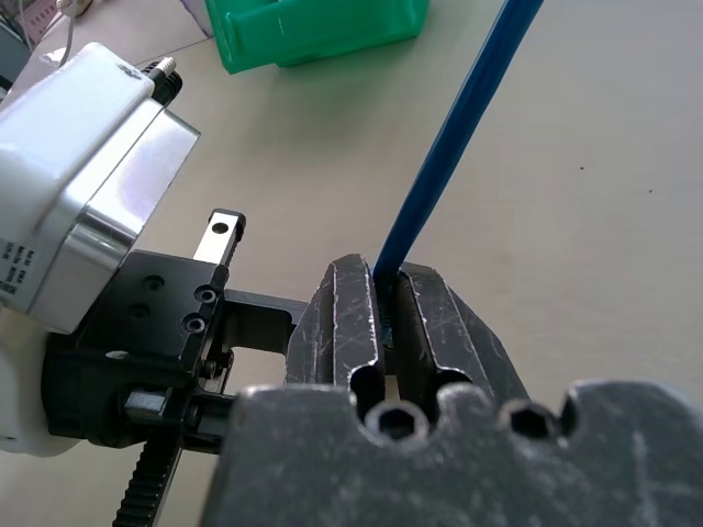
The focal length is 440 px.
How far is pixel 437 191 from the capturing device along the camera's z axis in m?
0.078

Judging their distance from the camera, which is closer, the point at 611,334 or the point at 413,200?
the point at 413,200

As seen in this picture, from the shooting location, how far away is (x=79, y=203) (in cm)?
7.3

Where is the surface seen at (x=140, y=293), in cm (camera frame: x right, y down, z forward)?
(-5.4, 0.8, 11.3)

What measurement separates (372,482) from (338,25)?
0.237 meters

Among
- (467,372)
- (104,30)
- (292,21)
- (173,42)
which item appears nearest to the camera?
(467,372)

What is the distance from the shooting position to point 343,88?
237mm

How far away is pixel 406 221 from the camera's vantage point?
0.267 feet

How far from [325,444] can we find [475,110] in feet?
0.187

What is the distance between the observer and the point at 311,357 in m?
0.066

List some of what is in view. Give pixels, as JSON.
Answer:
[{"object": "blue cable", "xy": [461, 132]}]

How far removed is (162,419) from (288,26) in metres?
0.216

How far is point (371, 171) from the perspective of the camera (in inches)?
7.87

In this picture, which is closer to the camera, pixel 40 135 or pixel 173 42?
pixel 40 135

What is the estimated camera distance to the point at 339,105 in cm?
23.2

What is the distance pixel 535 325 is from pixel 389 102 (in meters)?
0.132

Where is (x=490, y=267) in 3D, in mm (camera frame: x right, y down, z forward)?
(50, 1, 150)

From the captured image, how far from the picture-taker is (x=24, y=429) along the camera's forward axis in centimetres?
10.0
